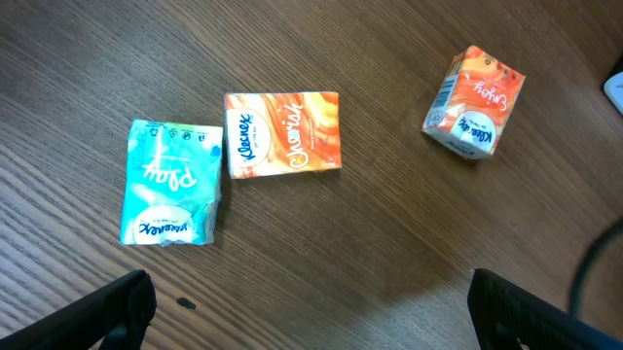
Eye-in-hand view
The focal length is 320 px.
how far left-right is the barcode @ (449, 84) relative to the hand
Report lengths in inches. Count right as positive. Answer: 4.2
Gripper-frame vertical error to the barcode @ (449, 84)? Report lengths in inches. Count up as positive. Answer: 1.1
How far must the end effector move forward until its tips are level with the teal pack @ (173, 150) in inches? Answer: 3.6
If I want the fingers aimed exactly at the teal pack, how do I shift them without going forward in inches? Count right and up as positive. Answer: (-3.0, 0.3)
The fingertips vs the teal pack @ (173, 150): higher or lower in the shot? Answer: Lower
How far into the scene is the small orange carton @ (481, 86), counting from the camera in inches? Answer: 9.3
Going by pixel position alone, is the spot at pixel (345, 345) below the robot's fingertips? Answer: Yes
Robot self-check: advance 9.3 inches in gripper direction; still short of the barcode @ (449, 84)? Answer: No
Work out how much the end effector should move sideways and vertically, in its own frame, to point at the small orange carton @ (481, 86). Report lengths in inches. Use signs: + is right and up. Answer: (5.0, 1.1)
